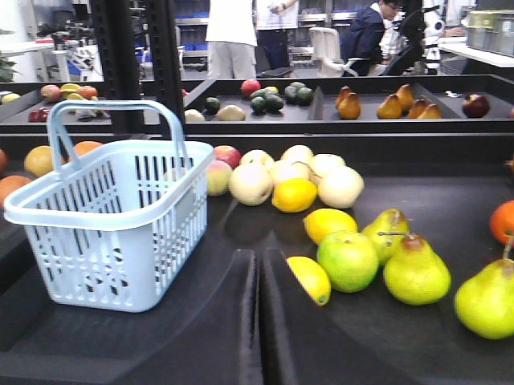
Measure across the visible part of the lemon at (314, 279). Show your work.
Physical size ≈ 6.9 cm
Opposite edges: (298, 256), (328, 300)
Size in pixels = √((328 - 298)² + (300 - 256)²) = 53 px
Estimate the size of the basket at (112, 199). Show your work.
Physical size ≈ 28.8 cm
Opposite edges: (61, 302), (160, 104)
Size in pixels = √((160 - 61)² + (302 - 104)²) = 221 px
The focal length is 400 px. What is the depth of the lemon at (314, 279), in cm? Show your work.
Distance from the camera = focal length · physical size / size in pixels = 400 · 6.9 / 53 = 52.1 cm
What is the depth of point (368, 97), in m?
1.650
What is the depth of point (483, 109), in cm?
125.5
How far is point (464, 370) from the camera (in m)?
0.421
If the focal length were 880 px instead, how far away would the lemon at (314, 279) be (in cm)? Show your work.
Distance from the camera = focal length · physical size / size in pixels = 880 · 6.9 / 53 = 114.6 cm
